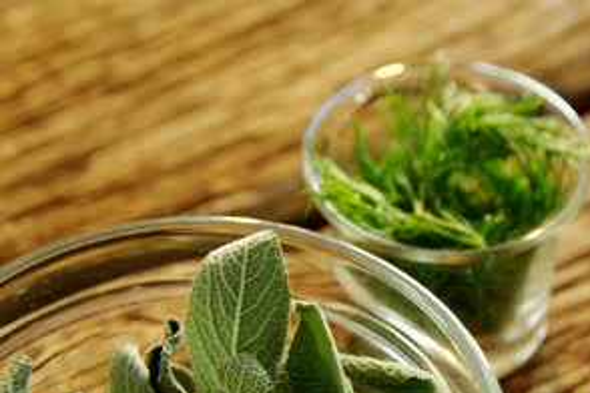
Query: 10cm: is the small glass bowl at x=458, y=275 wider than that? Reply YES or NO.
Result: NO
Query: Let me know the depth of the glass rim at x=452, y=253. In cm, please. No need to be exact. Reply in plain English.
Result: Approximately 37cm.
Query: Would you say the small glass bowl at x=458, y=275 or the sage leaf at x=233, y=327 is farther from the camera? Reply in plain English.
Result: The small glass bowl.
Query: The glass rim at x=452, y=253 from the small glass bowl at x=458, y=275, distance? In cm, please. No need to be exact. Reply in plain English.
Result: The distance is about 1cm.
